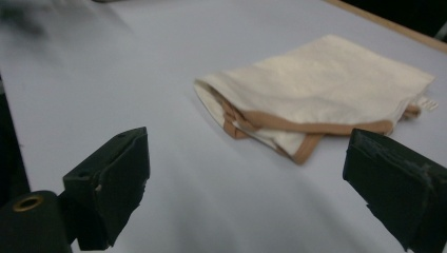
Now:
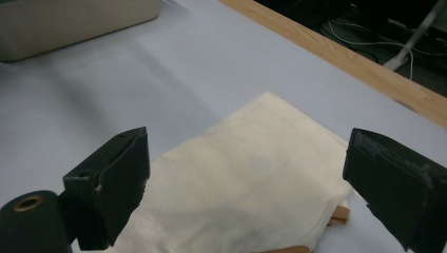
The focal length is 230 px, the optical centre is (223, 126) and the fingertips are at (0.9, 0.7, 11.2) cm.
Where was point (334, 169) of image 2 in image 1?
[399, 84]
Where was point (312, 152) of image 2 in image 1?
[378, 73]
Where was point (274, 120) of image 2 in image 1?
[339, 52]
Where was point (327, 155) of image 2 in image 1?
[391, 76]
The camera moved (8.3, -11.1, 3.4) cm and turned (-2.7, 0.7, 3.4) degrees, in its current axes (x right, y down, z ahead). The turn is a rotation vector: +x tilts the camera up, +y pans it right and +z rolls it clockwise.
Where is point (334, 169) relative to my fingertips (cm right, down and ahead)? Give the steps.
Same point in image 1: (399, 84)
Lens distortion: small
Without the rotation = (399, 84) rotated by (2.7, -0.7, -3.4) degrees = (393, 63)
Disparity in y = 63 − 169 = -106 px
Pixels from centre = 63 − 126 = -63 px
Depth = (focal length × move down − pixels from centre × move ahead) / disparity = (230 × (-11.1) − (-63) × 3.4) / (-106) = (-2553 − (-214.2)) / (-106) = -2338.8 / (-106) = 22.1 cm
Right of the camera ≈ 10.8 cm
Down from the camera ≈ 4.2 cm
Offset = (right, down, depth) − fingertips = (10.8, 4.2, 22.1) − (0.9, 0.7, 11.2) = (9.9, 3.5, 10.9) cm
Between the fingers? no
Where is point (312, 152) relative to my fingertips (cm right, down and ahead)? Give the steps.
Same point in image 1: (378, 73)
Lens distortion: small
Without the rotation = (378, 73) rotated by (2.7, -0.7, -3.4) degrees = (372, 53)
Disparity in y = 53 − 152 = -99 px
Pixels from centre = 53 − 126 = -73 px
Depth = (focal length × move down − pixels from centre × move ahead) / disparity = (230 × (-11.1) − (-73) × 3.4) / (-99) = (-2553 − (-248.2)) / (-99) = -2304.8 / (-99) = 23.3 cm
Right of the camera = (x − centre x) × depth / focal length = (312 − 223) × 23.3 / 230 = 9.0 cm
Down from the camera = (y − centre y) × depth / focal length = (152 − 126) × 23.3 / 230 = 2.6 cm
Offset = (right, down, depth) − fingertips = (9.0, 2.6, 23.3) − (0.9, 0.7, 11.2) = (8.1, 1.9, 12.1) cm
Between the fingers? no
